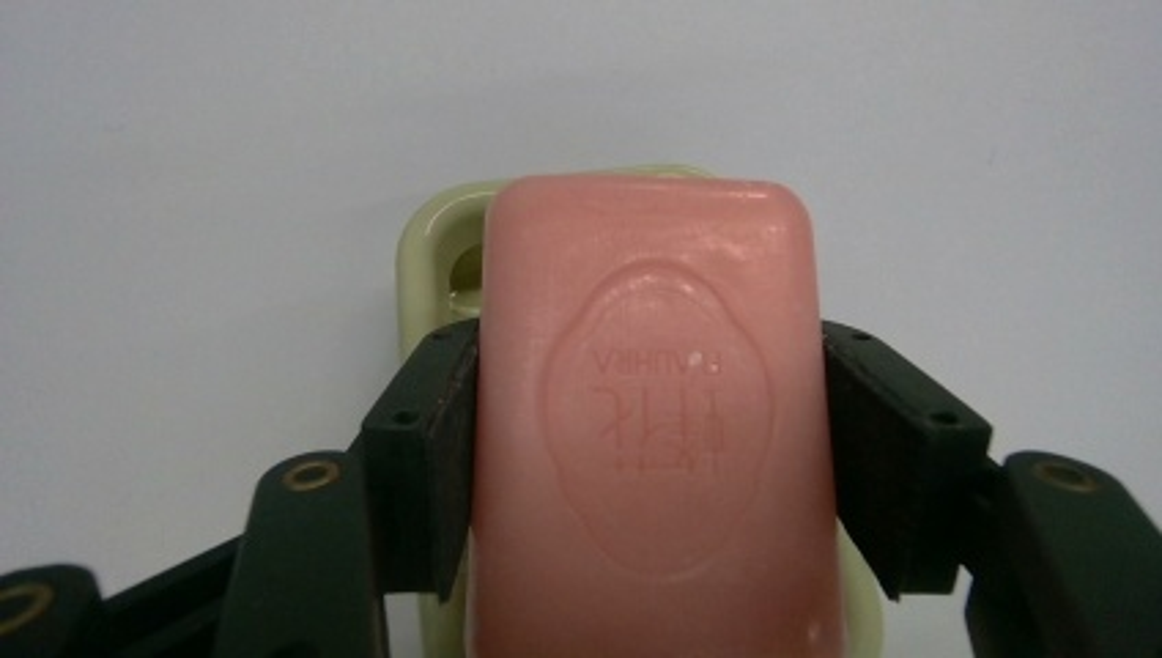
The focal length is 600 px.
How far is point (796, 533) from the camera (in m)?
0.070
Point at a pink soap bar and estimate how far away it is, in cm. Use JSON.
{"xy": [656, 497], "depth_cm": 6.9}
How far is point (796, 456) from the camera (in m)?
0.072
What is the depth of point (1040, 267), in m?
0.182
